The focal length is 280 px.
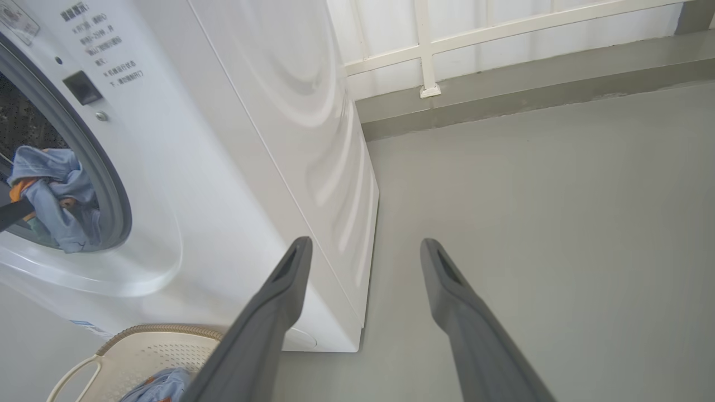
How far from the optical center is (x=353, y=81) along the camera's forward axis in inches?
30.85

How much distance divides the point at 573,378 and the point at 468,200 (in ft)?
1.011

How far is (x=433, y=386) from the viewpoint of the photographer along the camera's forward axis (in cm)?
33.3

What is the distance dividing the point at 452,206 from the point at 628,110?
46.9cm

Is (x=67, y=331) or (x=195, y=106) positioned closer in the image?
(x=195, y=106)

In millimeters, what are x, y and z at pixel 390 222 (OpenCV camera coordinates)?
(66, 47, 549)

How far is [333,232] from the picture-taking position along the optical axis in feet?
1.091

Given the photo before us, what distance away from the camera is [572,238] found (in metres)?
0.414

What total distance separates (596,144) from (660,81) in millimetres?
292

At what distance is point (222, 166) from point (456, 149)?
1.898 ft

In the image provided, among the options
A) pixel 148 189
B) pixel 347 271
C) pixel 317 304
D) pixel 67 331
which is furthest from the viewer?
pixel 67 331

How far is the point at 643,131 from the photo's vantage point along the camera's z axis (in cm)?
52.7

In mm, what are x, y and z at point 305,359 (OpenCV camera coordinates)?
(-77, 240, 405)

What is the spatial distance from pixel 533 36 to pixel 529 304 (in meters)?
0.695

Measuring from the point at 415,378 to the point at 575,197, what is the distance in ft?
1.300

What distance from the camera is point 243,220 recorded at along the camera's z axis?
0.209 m

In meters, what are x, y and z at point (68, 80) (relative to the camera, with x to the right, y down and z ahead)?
(-0.180, -0.074, 0.162)

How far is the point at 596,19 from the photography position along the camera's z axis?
2.157 feet

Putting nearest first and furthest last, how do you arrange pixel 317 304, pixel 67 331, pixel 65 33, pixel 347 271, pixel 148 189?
pixel 65 33, pixel 148 189, pixel 317 304, pixel 347 271, pixel 67 331

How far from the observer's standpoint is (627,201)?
16.89 inches

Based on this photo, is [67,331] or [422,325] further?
[67,331]

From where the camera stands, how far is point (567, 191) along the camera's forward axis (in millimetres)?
478

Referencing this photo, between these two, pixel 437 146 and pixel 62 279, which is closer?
pixel 62 279
